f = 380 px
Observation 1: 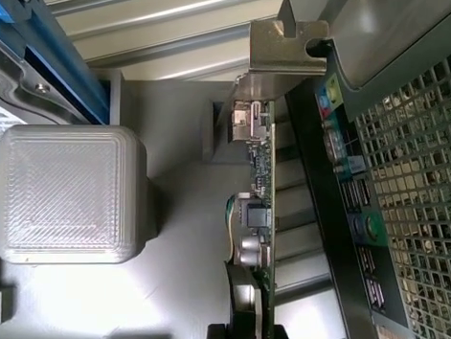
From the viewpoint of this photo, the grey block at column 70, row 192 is 2.7 in away.
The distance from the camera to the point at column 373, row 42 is 6.0 in.
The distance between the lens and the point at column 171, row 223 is 8.3 in.
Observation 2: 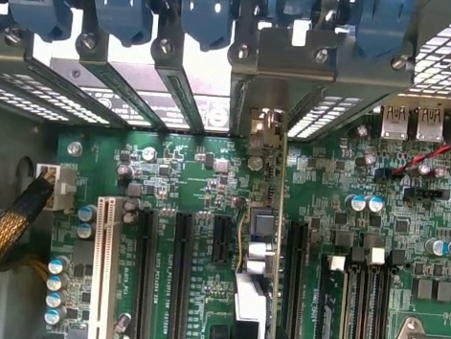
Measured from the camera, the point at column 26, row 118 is 7.4 in away.
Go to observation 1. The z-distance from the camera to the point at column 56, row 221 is 2.7 in.
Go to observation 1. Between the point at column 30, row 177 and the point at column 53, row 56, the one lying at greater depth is the point at column 53, row 56.
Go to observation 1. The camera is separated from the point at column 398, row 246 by 6.3 in.
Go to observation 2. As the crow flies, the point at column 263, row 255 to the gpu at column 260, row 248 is 0.1 in.
